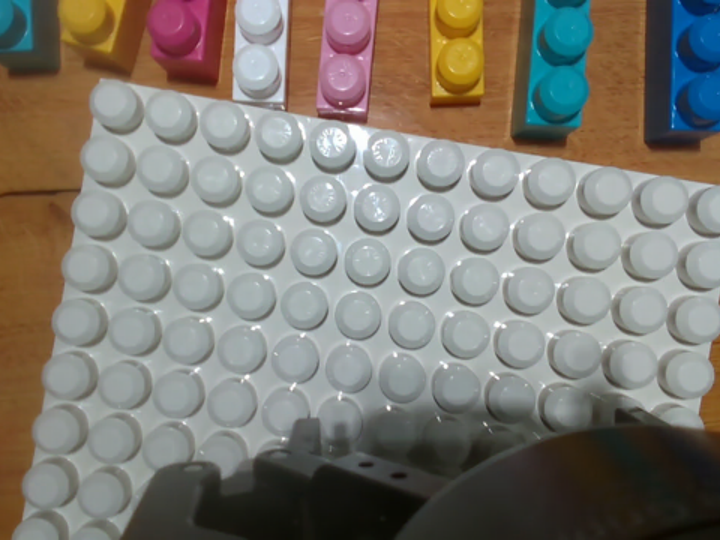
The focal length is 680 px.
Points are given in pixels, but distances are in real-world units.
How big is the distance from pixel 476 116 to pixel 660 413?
208mm

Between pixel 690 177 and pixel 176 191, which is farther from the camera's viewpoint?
pixel 690 177

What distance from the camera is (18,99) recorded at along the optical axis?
16.71 inches

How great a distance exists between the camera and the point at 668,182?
0.387 metres

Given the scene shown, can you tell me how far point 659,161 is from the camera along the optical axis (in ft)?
1.393

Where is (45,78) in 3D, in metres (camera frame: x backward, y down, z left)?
(-0.425, -0.120, 0.197)

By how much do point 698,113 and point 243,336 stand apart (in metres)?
0.280

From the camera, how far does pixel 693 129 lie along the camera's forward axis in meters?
0.390

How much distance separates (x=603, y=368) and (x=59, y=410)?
31.5 cm

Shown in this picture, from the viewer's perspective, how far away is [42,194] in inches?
16.72

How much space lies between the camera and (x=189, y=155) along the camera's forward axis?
400 mm

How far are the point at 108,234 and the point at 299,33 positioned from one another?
0.170 metres

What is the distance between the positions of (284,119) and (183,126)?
0.058 meters

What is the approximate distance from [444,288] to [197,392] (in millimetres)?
156

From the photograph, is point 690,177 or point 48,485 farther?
point 690,177

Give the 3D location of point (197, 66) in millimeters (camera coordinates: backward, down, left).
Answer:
(-397, -119, 95)

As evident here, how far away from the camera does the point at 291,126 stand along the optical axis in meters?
0.388

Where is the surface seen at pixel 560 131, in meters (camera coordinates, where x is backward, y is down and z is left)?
(-0.400, -0.081, -0.117)

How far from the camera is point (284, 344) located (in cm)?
39.4

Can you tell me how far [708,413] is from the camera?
0.427 metres

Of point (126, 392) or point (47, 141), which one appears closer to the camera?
point (126, 392)
